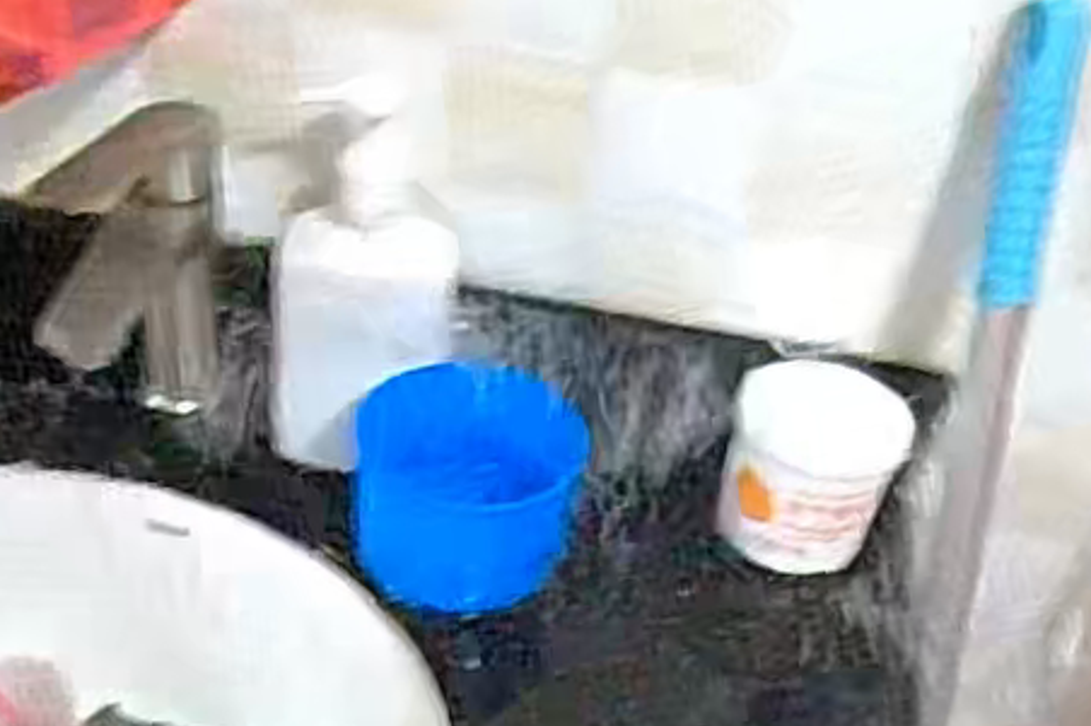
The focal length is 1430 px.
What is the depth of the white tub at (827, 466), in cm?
70.0
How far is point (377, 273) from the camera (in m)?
0.657
